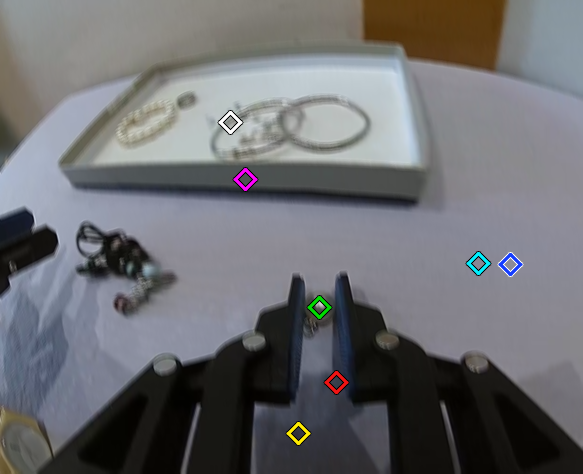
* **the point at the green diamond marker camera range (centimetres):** 12.5
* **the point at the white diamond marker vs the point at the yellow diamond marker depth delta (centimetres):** 12.7
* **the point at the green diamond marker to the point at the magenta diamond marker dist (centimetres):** 8.4
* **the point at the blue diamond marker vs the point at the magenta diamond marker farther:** point at the magenta diamond marker
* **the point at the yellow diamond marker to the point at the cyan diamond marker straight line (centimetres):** 11.7
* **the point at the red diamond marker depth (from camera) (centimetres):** 11.0
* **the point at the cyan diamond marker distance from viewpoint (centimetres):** 12.7
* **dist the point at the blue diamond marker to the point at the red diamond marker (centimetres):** 10.7
